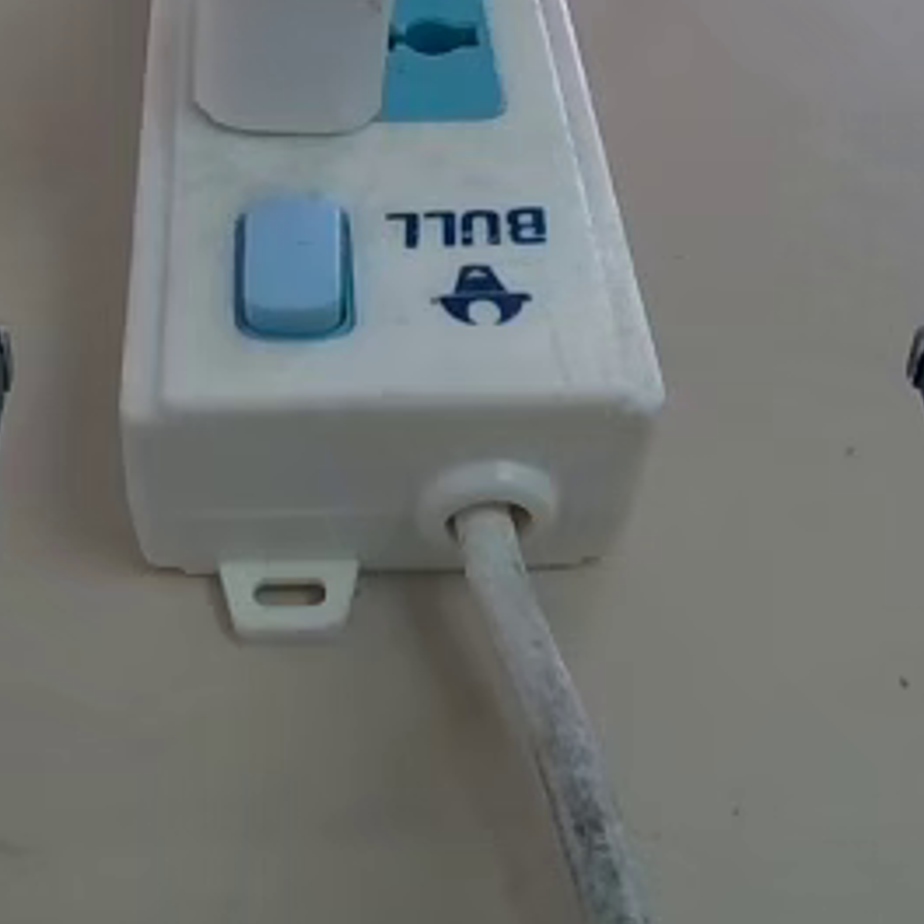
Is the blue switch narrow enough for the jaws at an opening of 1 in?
yes
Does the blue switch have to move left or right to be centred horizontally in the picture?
right
